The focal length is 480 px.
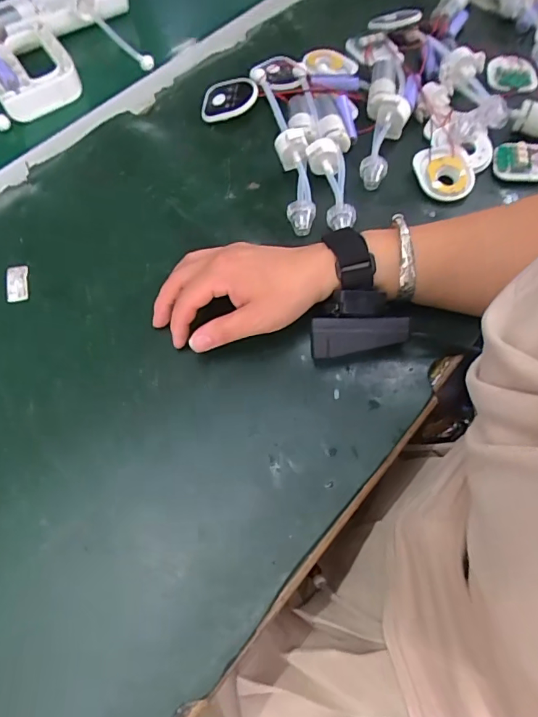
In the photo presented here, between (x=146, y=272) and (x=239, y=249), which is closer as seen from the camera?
(x=239, y=249)

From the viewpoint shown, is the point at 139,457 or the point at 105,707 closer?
the point at 105,707

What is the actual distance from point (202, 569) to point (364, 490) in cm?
11.5

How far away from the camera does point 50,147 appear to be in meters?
0.488

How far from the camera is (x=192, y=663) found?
10.47 inches

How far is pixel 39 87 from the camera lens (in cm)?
50.6

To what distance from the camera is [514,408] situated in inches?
8.20

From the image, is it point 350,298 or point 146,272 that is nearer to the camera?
point 350,298

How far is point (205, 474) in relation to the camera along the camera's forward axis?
323 mm

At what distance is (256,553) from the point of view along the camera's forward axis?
0.296m

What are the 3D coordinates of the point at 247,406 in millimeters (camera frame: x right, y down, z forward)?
(-16, 35, 349)

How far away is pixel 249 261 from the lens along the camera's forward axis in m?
0.334

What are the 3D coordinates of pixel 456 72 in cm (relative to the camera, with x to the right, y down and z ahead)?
(18.3, -27.8, 47.9)

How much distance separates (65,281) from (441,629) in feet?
1.255

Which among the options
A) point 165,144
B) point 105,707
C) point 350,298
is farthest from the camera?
point 165,144

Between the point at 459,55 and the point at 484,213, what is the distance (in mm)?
220

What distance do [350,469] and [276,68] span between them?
0.429 metres

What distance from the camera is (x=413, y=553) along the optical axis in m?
0.328

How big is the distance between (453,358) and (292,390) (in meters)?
0.126

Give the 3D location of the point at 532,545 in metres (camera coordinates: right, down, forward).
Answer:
(0.094, 0.067, 0.169)

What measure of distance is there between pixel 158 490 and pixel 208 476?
3.4 centimetres

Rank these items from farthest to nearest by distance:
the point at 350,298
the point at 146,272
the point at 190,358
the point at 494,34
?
the point at 494,34
the point at 146,272
the point at 190,358
the point at 350,298

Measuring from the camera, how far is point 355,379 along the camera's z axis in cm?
35.5
